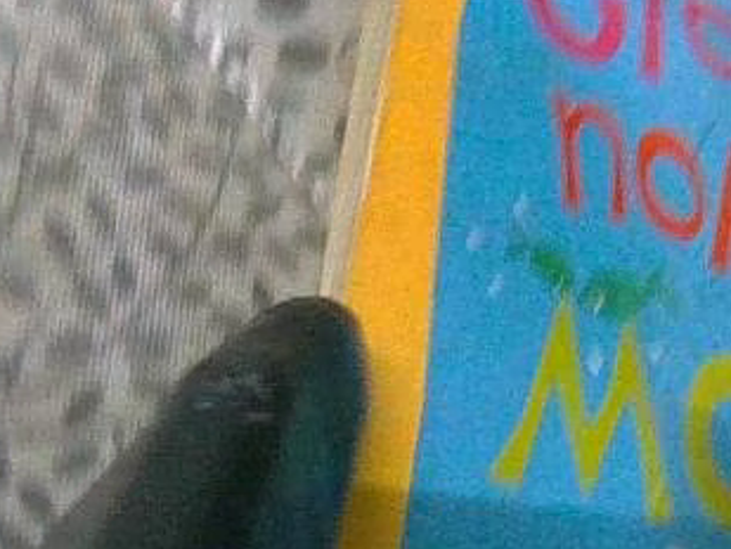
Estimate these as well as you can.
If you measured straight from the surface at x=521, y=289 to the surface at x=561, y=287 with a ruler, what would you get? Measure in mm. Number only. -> 7
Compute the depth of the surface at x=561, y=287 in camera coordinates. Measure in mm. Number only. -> 128
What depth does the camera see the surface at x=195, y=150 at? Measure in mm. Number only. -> 119
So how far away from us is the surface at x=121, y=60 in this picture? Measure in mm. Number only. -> 119
